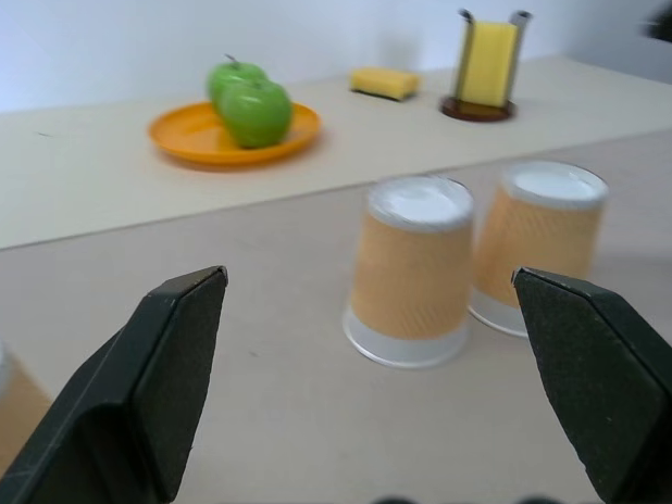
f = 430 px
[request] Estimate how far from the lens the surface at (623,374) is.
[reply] Somewhere near 6.6 centimeters.
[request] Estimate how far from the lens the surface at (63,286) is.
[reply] Somewhere near 29.1 centimeters.
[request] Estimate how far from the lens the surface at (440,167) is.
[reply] Somewhere near 45.1 centimeters.
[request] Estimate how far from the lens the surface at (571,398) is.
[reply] Somewhere near 8.0 centimeters.
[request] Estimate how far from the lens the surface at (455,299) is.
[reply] Somewhere near 22.7 centimeters.
